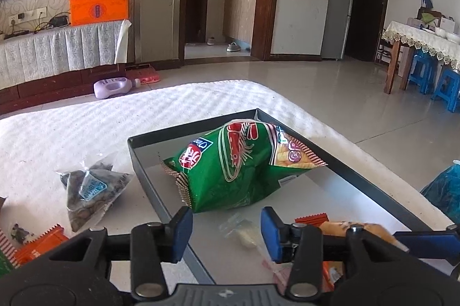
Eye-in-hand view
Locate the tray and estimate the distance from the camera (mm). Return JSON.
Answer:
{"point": [360, 184], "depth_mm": 227}
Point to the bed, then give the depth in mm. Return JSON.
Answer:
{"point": [53, 128], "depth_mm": 343}
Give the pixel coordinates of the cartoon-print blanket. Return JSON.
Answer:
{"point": null}
